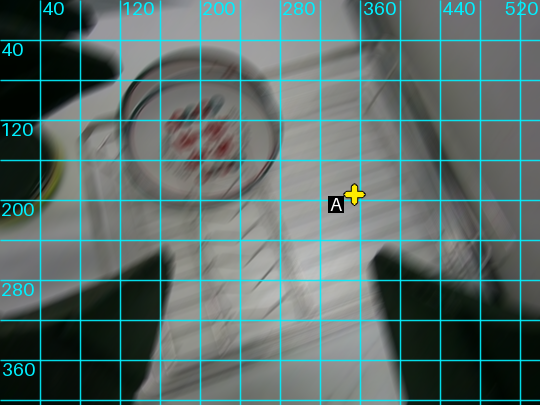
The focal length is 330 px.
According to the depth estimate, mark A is 46.5 cm from the camera.
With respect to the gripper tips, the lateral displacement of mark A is 11.7 cm right.
